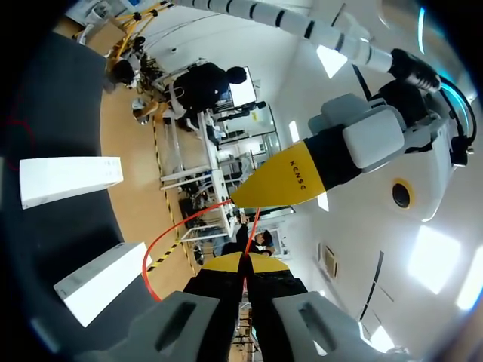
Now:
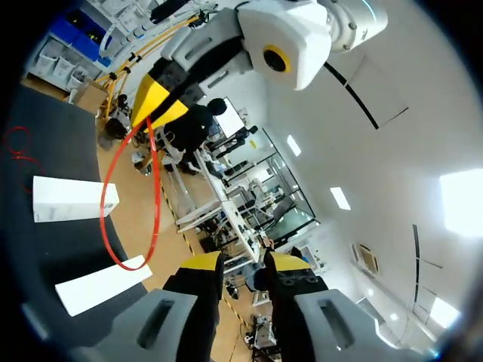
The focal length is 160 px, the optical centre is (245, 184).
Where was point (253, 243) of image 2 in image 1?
[231, 217]
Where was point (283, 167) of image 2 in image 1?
[276, 146]
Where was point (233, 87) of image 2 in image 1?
[256, 59]
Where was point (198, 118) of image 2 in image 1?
[214, 82]
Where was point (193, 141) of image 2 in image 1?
[201, 103]
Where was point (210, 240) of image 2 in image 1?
[189, 202]
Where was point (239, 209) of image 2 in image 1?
[224, 178]
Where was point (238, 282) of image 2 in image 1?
[206, 249]
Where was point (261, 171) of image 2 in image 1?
[253, 143]
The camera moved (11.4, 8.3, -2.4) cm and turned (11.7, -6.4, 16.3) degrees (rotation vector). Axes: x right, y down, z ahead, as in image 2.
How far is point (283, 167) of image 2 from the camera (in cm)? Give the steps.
Same point in image 1: (276, 146)
Lens distortion: small
With the camera's turn undone = (276, 146) rotated by (-11.7, 6.4, -16.3) degrees = (286, 169)
Parallax in x = 286 − 283 = 3 px, too small to triangulate
Estimated depth ≈ 594.0 cm
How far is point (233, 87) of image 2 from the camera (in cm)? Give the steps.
Same point in image 1: (256, 59)
Lens distortion: too large to triangulate
Estimated depth ≈ 311.2 cm
